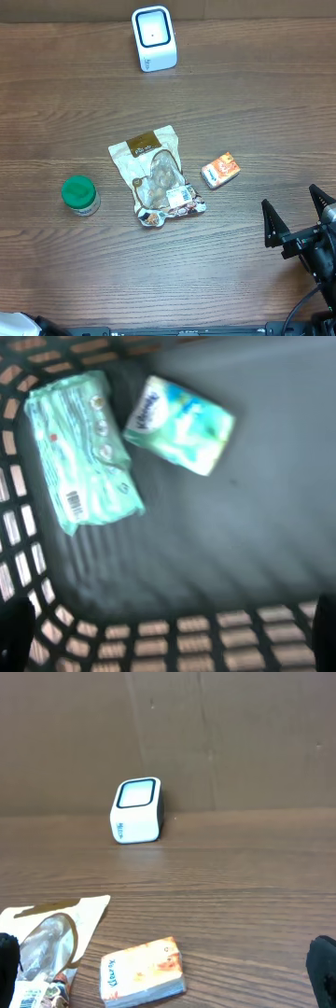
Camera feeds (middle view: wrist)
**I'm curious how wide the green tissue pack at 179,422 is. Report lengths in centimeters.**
7.5

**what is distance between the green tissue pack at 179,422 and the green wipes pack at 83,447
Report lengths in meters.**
0.080

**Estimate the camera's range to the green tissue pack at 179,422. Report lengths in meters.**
0.232

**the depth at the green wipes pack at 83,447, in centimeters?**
24.5

